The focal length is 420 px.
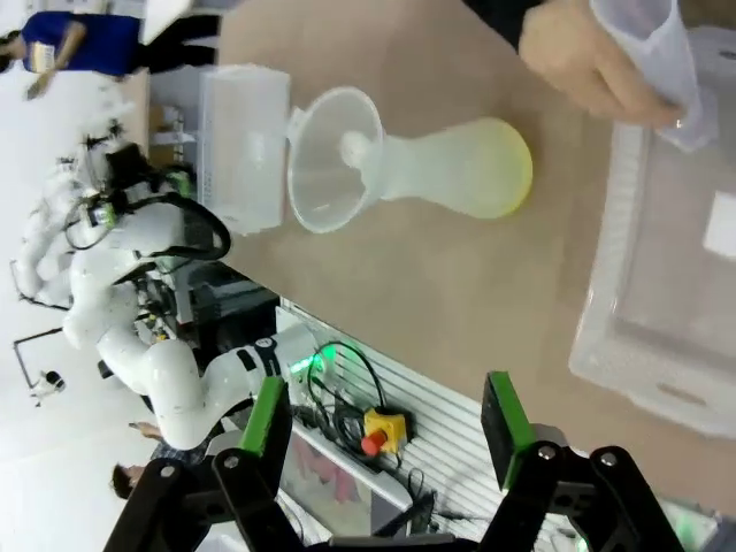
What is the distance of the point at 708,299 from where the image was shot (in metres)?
0.28

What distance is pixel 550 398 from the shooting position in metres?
0.42

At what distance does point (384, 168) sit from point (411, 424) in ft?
2.07

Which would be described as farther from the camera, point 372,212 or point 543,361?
point 372,212

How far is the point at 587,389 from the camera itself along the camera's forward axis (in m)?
0.38

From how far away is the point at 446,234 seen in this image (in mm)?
476

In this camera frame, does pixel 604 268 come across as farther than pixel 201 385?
No

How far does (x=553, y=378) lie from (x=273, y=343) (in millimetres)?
640

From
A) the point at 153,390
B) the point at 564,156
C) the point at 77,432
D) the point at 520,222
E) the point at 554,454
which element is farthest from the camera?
the point at 77,432

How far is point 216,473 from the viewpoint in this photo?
9.0 cm

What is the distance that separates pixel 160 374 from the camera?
72.0cm

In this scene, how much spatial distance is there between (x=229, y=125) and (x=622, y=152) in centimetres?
73.0

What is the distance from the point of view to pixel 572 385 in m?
0.40

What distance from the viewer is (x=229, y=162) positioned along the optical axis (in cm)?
79.4

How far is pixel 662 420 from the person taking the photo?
0.32 m

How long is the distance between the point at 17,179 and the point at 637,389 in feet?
13.59

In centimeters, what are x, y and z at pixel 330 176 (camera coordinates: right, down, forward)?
(-3.0, -8.2, 31.1)

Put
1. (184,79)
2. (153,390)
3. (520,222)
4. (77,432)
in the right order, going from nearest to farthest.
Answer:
(520,222) → (153,390) → (77,432) → (184,79)

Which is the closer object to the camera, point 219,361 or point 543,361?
point 543,361

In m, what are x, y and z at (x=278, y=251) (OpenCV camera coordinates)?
(-0.167, -0.058, 0.745)

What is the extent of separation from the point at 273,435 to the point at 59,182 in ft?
6.58

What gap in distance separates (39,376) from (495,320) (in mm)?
2286

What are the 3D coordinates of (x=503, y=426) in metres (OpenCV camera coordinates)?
(0.038, 0.041, 0.111)
